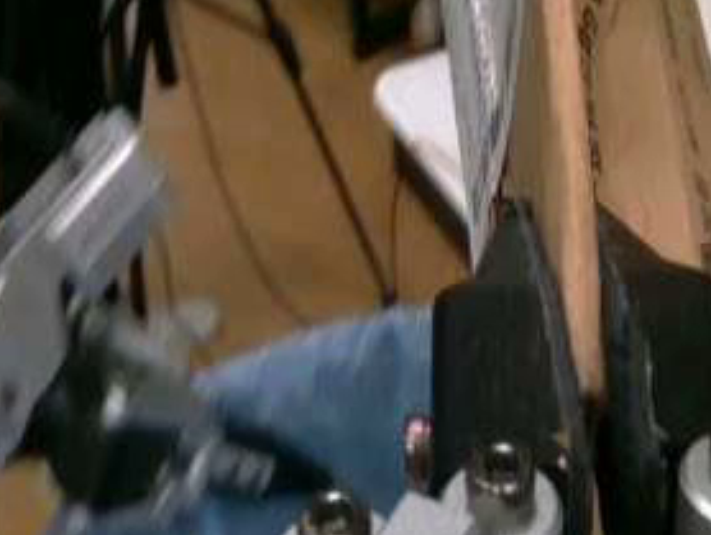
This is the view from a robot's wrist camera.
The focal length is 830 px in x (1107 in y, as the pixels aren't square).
The distance from the camera to the spot at pixel (x=676, y=175) is 16.6cm.
From the lens, the spot at pixel (x=356, y=85) is about 218.7cm away.
The depth gap between the spot at pixel (x=643, y=72) and the farther spot at pixel (x=144, y=177) is 20.3cm.
The spot at pixel (x=390, y=244) sits 176.0cm from the camera.
The distance from the camera to the spot at pixel (x=479, y=65) is 17.5cm.
The range from the camera to the spot at pixel (x=543, y=29) is 13.2cm.
